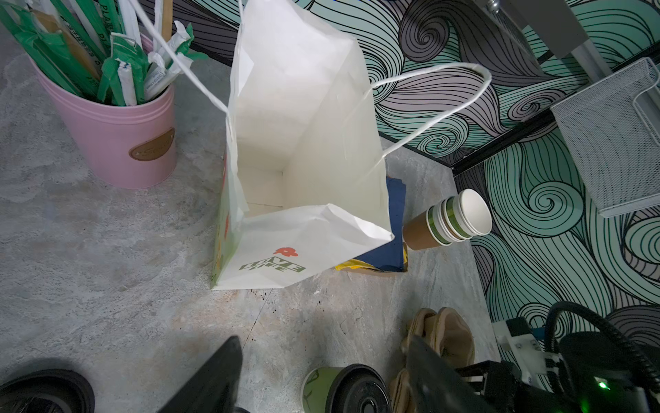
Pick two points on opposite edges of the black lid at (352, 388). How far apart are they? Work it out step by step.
True size ≈ 6.9 cm
Endpoints: (330, 388), (386, 388)
Apparent size = 386 - 330 = 56 px
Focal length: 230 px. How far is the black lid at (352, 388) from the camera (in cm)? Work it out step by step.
Distance = focal length · true size / apparent size = 230 · 6.9 / 56 = 28.3 cm
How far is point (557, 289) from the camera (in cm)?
58.2
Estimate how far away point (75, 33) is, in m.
0.210
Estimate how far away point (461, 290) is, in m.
0.607
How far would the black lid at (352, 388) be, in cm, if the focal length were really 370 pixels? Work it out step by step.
Distance = focal length · true size / apparent size = 370 · 6.9 / 56 = 45.6 cm
